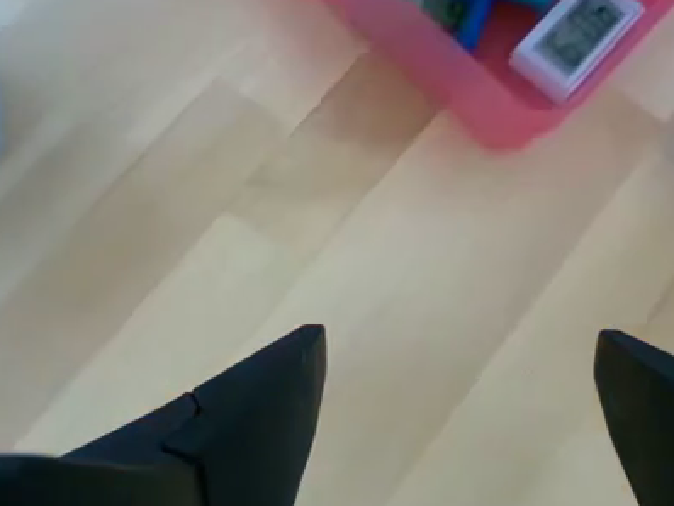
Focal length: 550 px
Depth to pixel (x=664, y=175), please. 25.6 centimeters.
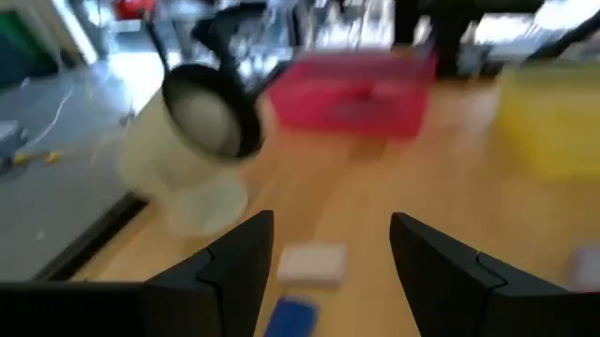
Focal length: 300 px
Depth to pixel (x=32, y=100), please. 349.4 centimeters.
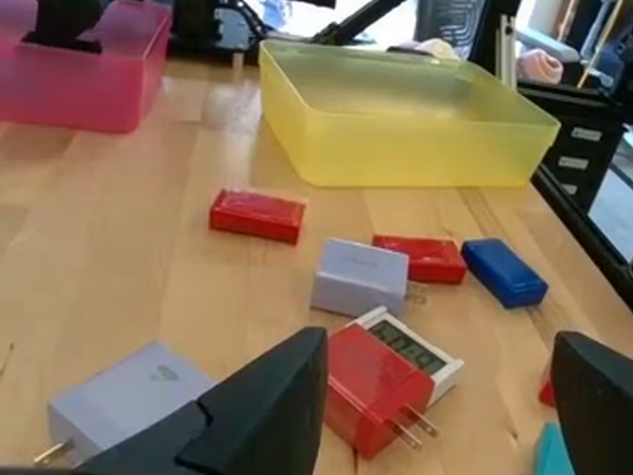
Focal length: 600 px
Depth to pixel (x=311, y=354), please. 9.3 centimeters.
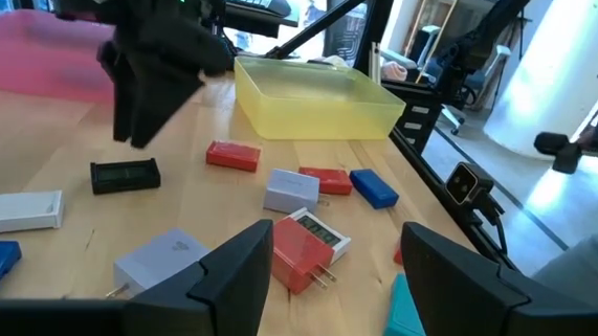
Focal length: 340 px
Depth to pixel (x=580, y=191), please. 279.3 centimeters.
